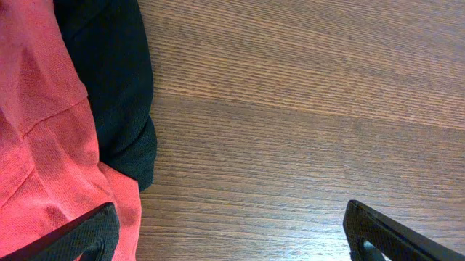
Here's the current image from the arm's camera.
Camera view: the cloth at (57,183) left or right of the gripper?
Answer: Looks like left.
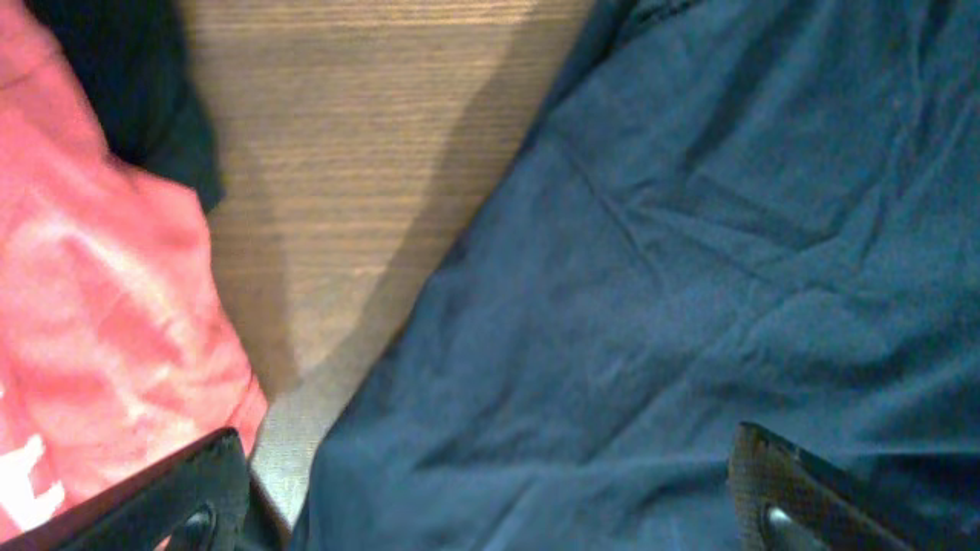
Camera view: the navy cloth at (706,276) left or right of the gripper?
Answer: Looks like right.
